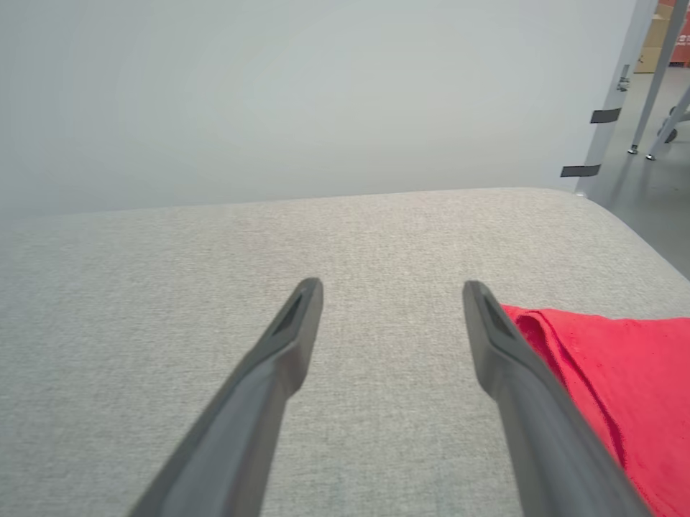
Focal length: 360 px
[INFO] Euclidean point <449, 159>–the shirt @ <675, 403>: 49 cm.
[INFO] point <449, 159> camera range: 58 cm.
[INFO] the shirt @ <675, 403> depth value: 16 cm.
[INFO] additional distance point <65, 199> beyond point <487, 316>: 60 cm.
[INFO] measured depth of point <554, 19>: 44 cm.
[INFO] point <658, 472> distance from lens: 13 cm.
